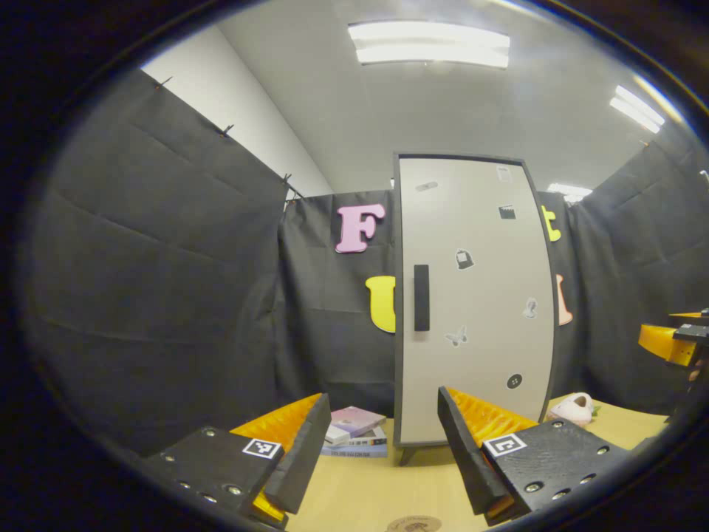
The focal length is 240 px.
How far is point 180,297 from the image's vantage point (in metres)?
0.714

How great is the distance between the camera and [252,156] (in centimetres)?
120.0

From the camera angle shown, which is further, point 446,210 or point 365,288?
point 365,288

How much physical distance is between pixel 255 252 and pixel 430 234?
0.985m

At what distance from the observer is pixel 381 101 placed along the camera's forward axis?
69.95 inches

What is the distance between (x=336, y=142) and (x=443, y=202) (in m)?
2.511

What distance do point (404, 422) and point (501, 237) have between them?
56.6 centimetres

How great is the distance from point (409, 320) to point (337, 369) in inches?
28.63

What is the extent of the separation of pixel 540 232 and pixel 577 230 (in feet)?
2.955

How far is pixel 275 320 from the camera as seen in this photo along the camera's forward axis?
3.939ft

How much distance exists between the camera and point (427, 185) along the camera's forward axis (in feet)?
1.921

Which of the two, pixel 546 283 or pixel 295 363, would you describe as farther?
pixel 295 363

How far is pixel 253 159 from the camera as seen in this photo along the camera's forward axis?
121.6 cm

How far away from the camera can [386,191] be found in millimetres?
1474

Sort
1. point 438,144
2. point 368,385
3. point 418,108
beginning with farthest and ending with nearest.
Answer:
point 438,144, point 418,108, point 368,385

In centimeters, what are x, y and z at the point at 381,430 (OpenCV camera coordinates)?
(7.2, 62.3, 60.4)

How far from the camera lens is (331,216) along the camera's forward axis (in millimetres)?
1491

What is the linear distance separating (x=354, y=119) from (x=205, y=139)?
182.0 centimetres

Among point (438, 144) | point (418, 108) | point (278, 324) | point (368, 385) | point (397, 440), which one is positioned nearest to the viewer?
point (397, 440)

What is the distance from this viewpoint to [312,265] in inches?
51.98

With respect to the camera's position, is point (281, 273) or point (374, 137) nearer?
point (281, 273)

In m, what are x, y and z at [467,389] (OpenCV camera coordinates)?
(0.246, 0.317, 0.420)

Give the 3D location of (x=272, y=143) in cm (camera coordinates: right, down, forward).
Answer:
(-80.1, -130.1, 186.3)
